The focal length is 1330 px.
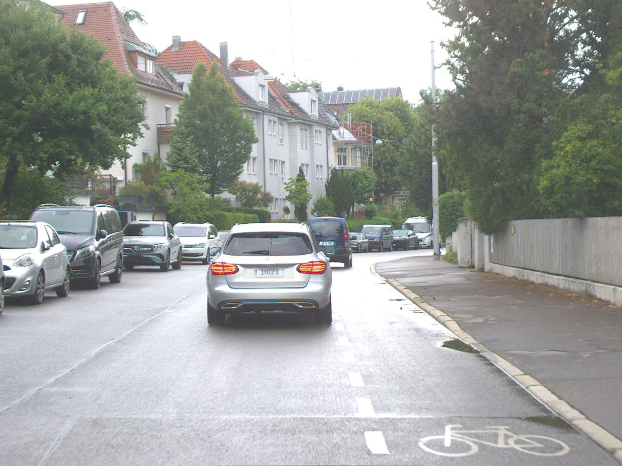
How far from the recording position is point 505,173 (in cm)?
2964

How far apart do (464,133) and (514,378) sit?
14210 millimetres

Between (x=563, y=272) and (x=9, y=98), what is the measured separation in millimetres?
23760

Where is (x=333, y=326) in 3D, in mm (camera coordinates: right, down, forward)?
(304, 1233, 17740)

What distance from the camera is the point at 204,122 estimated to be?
7784 centimetres

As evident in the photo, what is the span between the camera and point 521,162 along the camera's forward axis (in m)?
26.3

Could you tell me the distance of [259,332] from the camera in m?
18.4

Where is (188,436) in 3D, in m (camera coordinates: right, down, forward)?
(-0.88, 1.46, 9.60)

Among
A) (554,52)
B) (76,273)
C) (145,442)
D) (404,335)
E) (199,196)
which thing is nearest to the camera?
(145,442)

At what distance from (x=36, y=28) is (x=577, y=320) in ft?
98.4

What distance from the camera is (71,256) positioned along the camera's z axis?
26.1 meters

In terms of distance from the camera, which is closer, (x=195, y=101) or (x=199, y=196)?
(x=199, y=196)

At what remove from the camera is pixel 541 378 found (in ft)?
41.9

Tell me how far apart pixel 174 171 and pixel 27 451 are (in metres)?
67.4

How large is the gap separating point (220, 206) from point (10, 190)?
1059 inches

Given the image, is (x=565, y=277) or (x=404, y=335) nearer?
(x=404, y=335)

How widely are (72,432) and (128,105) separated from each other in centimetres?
3669

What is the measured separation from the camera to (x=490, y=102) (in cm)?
2626

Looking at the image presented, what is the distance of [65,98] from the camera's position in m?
42.5

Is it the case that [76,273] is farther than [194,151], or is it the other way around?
[194,151]

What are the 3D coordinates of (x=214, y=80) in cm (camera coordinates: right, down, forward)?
(-576, -903, 7948)

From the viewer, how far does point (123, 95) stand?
149ft

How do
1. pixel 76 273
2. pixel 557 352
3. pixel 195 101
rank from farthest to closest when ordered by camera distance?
pixel 195 101 > pixel 76 273 > pixel 557 352
